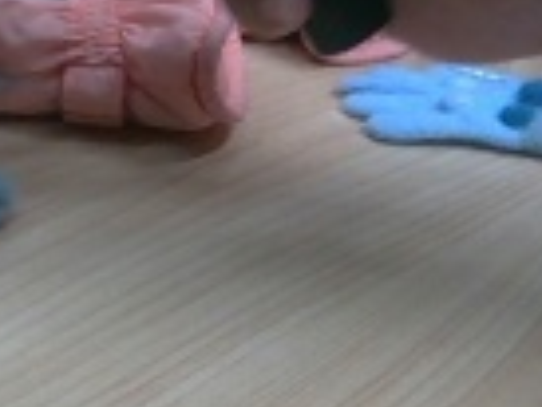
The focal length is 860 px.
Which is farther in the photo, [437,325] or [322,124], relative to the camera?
[322,124]

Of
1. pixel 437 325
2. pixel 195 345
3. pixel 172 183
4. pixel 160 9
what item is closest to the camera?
pixel 195 345

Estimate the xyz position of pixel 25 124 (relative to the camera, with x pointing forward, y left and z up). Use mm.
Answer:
(308, 90, 29)

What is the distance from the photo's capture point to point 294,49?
42.2 centimetres

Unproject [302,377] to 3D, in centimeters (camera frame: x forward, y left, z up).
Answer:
(20.9, -0.7, -4.1)

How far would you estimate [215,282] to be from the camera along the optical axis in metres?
0.24

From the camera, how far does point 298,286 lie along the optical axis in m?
0.24

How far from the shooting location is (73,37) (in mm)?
296

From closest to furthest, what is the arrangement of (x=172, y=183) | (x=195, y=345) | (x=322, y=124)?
(x=195, y=345)
(x=172, y=183)
(x=322, y=124)

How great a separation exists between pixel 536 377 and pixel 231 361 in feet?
0.24

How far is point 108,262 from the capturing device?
23.9 centimetres

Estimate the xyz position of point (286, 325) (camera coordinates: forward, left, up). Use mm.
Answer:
(226, -3, -31)

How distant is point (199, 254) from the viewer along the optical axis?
249mm

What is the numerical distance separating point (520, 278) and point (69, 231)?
130 millimetres

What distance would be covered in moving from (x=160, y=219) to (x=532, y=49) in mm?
111

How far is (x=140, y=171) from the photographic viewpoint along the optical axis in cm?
29.0

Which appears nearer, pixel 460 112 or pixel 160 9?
pixel 160 9

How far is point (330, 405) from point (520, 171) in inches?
6.32

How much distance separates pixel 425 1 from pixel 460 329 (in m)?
0.08

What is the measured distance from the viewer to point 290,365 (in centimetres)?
21.2

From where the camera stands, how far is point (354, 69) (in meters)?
0.41

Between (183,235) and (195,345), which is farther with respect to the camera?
(183,235)

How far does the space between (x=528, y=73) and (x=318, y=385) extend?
272 millimetres
